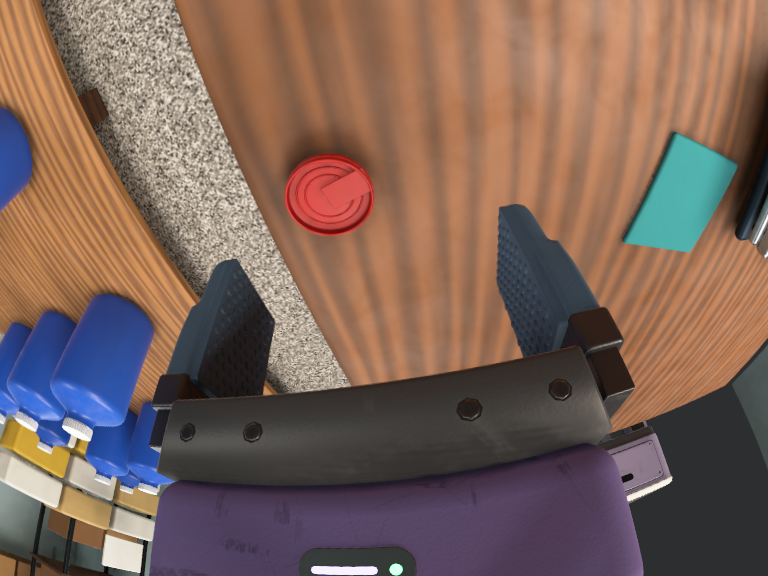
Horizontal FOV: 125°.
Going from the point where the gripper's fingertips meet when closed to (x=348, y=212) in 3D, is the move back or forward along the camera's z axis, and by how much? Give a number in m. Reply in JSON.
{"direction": "forward", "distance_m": 0.051}

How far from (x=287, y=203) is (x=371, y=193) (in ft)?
0.142

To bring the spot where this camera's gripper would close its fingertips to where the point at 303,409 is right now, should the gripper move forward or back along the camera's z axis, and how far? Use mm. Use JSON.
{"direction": "back", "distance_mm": 65}

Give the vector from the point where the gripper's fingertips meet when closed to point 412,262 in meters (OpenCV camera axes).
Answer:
(0.023, -0.010, 0.095)

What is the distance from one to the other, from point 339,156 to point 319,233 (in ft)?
0.146

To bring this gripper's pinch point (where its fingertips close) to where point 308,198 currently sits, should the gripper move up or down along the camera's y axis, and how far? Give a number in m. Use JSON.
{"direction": "up", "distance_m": 0.039}

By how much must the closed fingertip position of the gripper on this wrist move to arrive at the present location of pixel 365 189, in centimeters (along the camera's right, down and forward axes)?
(-0.5, -4.2, 4.0)

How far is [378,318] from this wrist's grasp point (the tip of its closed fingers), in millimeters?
136

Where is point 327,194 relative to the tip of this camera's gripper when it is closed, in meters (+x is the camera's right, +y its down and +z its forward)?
(-0.024, -0.040, 0.040)

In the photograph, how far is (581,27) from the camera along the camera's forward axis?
120 mm

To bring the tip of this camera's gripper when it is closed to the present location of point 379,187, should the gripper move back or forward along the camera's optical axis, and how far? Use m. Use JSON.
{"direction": "forward", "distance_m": 0.055}

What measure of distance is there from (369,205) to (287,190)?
0.043 m

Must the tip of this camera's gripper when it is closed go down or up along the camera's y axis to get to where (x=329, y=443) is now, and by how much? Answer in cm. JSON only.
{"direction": "down", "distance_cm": 3.6}

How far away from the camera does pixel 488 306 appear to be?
0.857ft

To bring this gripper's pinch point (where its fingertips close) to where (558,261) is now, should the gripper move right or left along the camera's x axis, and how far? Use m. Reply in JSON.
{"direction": "right", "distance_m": 0.052}

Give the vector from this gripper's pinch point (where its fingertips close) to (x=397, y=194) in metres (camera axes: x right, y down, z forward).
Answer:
(0.012, -0.045, 0.059)

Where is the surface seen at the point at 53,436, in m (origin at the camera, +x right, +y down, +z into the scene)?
(-2.026, 0.910, 1.338)

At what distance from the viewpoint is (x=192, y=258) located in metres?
1.207

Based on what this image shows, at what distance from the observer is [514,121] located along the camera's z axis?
160mm

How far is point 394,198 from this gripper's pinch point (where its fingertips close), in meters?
0.075
